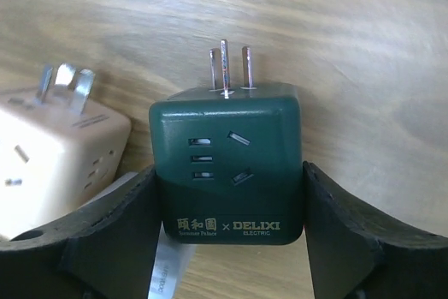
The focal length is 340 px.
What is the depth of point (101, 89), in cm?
18.5
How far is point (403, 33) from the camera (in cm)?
16.6
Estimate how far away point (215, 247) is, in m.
0.199
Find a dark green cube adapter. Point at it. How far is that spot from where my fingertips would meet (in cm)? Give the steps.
Where the fingertips would meet: at (233, 171), depth ~ 14.9 cm
Dark green cube adapter: at (227, 150), depth ~ 12.1 cm
Forward = object depth - fingertip depth = 12.1 - 14.9 = -2.8 cm
Right of the fingertips ~ -0.1 cm
Down from the fingertips ~ -1.1 cm
Straight-line distance = sqrt(forward**2 + right**2 + down**2) = sqrt((-2.8)**2 + (-0.1)**2 + (-1.1)**2) = 3.0 cm
